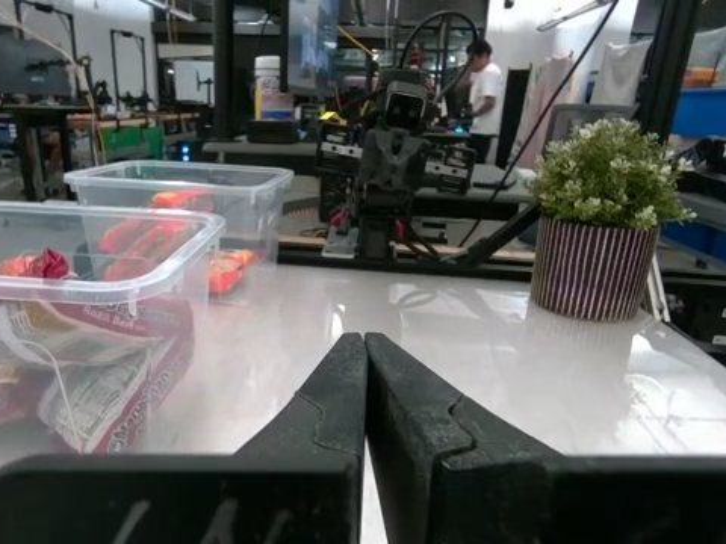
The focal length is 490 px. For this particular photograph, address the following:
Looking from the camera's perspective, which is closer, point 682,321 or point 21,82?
point 682,321

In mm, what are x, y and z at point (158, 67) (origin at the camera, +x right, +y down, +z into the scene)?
(-2217, -2214, 5100)

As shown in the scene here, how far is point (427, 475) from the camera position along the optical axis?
6.3 centimetres

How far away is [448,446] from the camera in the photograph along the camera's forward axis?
61mm

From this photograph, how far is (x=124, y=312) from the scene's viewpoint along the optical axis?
0.247 metres

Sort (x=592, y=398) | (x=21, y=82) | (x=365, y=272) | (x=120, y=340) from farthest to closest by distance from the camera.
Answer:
(x=21, y=82)
(x=365, y=272)
(x=592, y=398)
(x=120, y=340)

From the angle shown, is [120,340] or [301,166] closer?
[120,340]

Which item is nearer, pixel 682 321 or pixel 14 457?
pixel 14 457

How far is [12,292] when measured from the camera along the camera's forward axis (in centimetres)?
22.1

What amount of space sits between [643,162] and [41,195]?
14.195 feet

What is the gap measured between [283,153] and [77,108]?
10.351 ft

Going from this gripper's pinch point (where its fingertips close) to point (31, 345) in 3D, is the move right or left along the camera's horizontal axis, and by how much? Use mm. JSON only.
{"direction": "left", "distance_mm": 180}

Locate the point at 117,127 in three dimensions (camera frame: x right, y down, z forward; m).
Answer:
(-2.373, -1.394, 4.517)

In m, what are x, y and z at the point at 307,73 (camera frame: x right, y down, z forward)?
(-0.130, -0.460, 1.128)

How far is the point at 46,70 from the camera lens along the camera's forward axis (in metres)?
3.470

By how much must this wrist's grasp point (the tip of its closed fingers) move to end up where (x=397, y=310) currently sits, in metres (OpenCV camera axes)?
(0.040, 0.027, 0.497)

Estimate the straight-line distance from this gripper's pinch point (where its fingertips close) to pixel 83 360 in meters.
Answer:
0.219

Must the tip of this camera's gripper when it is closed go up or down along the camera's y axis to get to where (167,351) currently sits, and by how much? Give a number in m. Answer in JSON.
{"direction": "down", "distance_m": 0.034}

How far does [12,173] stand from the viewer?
5043 millimetres

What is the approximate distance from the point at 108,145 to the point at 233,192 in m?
4.657

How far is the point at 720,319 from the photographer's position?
2.547ft

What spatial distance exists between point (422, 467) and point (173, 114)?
19.247ft

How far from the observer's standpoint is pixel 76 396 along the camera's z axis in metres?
0.273

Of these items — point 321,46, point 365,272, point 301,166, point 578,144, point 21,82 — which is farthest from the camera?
point 21,82

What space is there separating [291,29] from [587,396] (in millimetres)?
874

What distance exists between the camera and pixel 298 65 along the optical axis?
1051mm

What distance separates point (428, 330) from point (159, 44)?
5.718 meters
